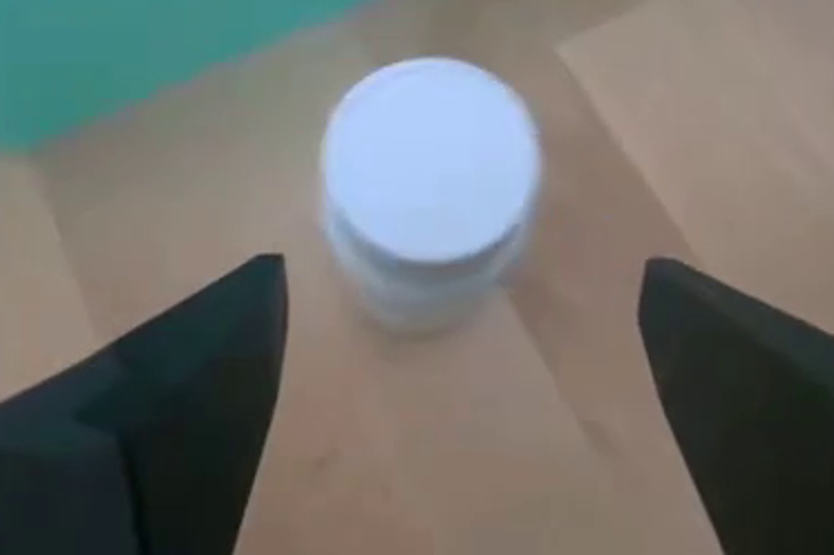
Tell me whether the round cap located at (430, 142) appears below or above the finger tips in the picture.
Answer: Above.
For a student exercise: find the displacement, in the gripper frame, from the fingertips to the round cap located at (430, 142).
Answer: 0.5 cm to the left, 2.1 cm up and 1.5 cm forward.
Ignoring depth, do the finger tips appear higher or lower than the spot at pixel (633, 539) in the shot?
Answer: Higher.
